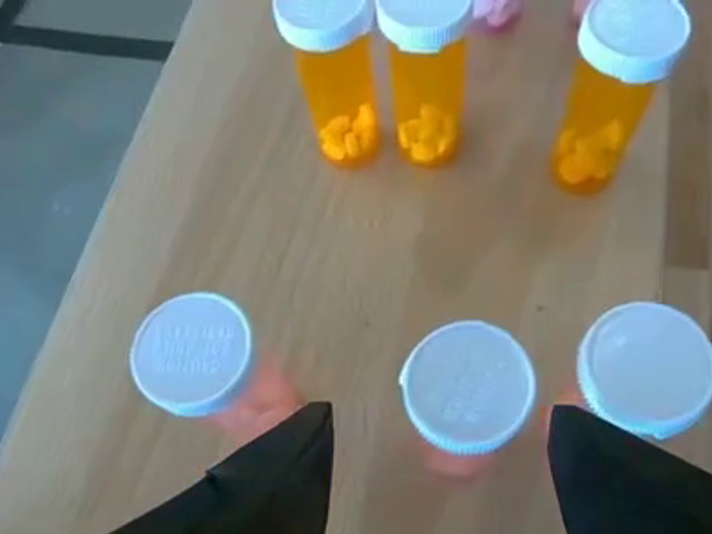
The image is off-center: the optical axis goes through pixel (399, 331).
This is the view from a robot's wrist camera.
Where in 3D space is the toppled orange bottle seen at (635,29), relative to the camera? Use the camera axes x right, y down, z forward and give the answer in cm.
5.9, -7.5, 14.5
